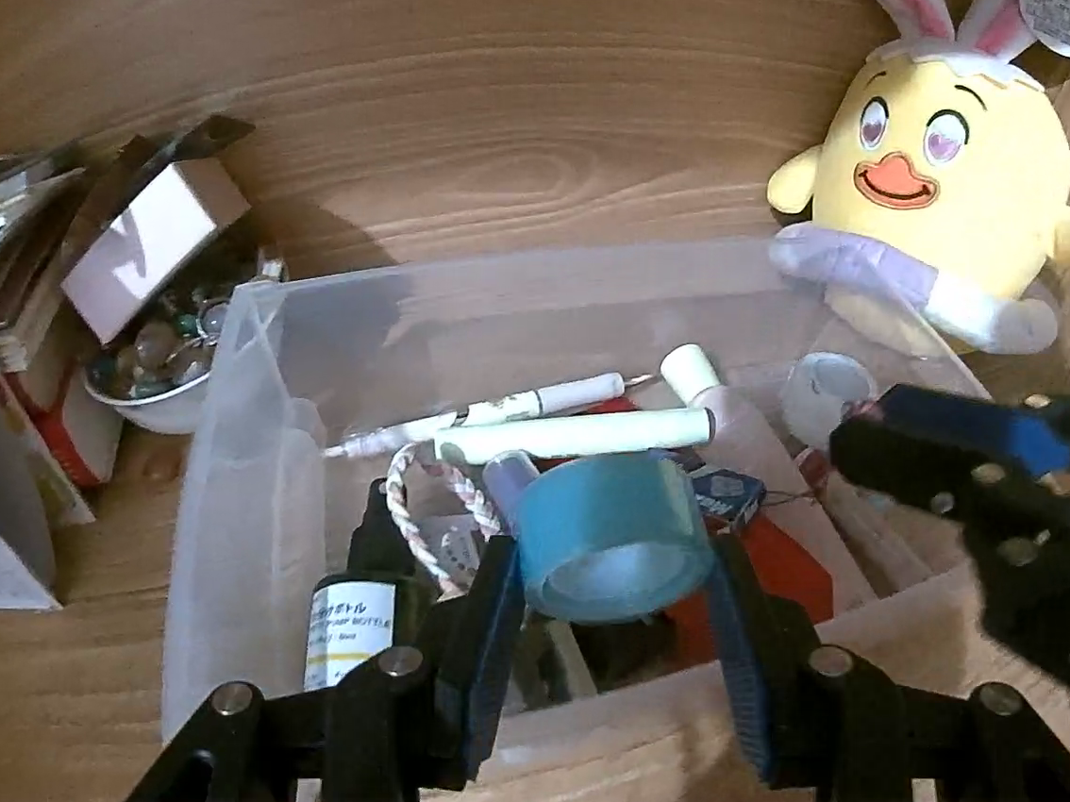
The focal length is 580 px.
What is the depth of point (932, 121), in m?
0.223
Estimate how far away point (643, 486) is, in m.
0.105
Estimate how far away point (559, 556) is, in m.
0.100
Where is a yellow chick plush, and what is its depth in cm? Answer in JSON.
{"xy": [940, 158], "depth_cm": 22.4}
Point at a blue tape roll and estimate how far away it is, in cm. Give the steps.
Position in the image: (615, 543)
Edges: (519, 552), (702, 524)
Apparent size = √((702 − 519)² + (552 − 524)²) = 185 px
Physical size ≈ 3.4 cm
Distance = focal length × physical size / apparent size = 580 × 3.4 / 185 = 10.7 cm
